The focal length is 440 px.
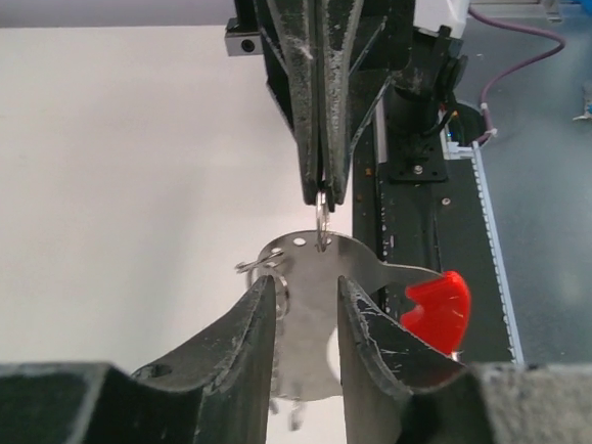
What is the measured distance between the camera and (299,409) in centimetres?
40.1

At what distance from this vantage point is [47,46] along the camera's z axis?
0.75 m

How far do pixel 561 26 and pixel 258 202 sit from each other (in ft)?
1.89

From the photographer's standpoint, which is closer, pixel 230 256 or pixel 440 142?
pixel 230 256

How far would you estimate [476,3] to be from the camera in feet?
2.43

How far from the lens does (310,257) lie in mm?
154

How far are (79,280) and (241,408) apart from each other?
0.48 metres

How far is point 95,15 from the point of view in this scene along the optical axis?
822 mm

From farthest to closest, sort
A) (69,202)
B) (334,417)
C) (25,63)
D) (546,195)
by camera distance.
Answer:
(25,63), (69,202), (546,195), (334,417)

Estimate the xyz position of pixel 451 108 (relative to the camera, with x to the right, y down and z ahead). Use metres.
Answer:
(0.209, -0.151, 0.584)

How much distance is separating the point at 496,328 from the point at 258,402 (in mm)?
396

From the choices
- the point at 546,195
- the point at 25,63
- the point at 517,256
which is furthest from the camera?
the point at 25,63

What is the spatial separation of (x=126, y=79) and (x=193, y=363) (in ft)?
2.30

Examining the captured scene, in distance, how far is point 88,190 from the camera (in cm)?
56.7

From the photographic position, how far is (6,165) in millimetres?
600

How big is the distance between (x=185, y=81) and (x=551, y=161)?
52.4 cm

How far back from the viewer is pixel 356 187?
557 mm

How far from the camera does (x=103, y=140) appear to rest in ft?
2.02

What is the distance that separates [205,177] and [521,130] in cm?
42.1

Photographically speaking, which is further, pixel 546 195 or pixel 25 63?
pixel 25 63

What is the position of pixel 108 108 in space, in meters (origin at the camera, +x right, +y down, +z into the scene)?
(-0.272, -0.164, 0.650)

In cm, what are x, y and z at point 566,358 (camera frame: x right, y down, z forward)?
(25.9, 13.0, 40.5)
